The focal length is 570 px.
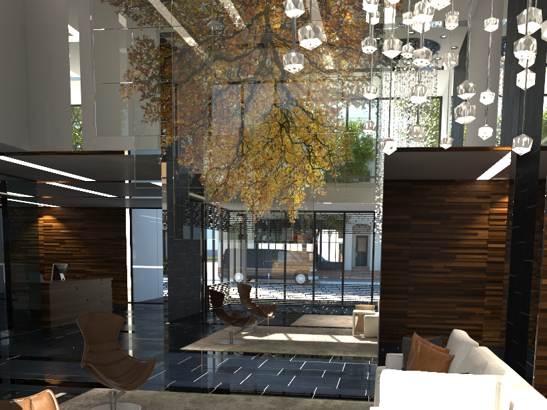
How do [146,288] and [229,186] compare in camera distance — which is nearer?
[229,186]

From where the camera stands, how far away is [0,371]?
7083mm

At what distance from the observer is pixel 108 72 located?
688cm

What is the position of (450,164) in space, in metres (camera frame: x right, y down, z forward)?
(2.48, -0.56, 8.25)

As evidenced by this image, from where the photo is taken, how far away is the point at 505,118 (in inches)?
273

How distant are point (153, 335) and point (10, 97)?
4.65 m

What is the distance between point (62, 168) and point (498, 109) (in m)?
6.52

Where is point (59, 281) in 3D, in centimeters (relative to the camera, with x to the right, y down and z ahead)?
(-444, 158, 1205)

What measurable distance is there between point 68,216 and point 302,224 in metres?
12.0

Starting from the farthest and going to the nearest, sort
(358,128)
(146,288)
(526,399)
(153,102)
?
1. (146,288)
2. (153,102)
3. (358,128)
4. (526,399)

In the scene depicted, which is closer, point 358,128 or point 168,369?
point 358,128

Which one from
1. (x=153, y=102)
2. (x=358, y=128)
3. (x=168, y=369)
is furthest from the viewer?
(x=168, y=369)

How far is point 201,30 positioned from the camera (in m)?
6.72

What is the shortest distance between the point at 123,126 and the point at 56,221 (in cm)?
1176

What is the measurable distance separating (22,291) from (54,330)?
0.98m

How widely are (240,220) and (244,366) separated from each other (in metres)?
2.05

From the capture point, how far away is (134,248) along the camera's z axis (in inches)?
682

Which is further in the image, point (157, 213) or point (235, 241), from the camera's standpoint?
point (157, 213)

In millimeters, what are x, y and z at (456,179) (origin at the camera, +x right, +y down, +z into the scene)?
(3067, -419, 9796)

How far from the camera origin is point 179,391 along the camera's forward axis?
6.07 meters

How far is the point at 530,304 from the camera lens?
18.6 feet

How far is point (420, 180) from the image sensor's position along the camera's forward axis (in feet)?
32.5

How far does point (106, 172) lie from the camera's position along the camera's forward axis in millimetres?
9831
